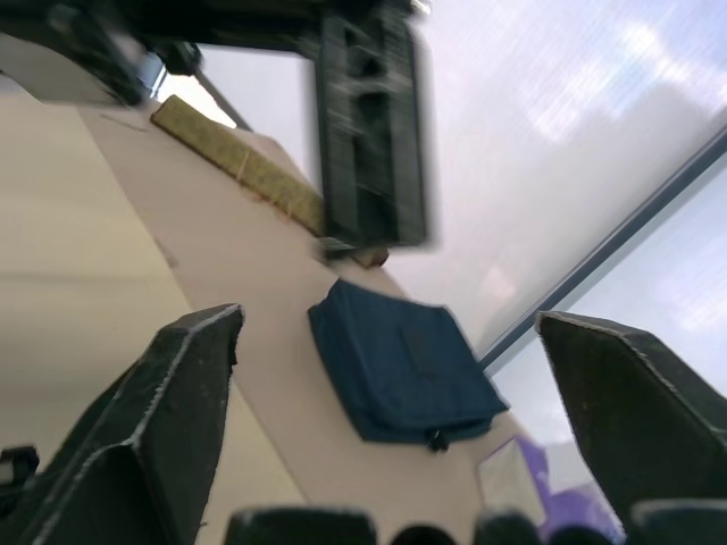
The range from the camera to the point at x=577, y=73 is 83.9 centimeters.
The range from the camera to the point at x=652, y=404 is 6.8 centimeters.
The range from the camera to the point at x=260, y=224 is 61.8 centimeters.
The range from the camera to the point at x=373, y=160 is 9.6 centimeters.
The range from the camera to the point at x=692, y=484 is 6.1 centimeters.
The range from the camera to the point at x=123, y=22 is 11.5 centimeters.
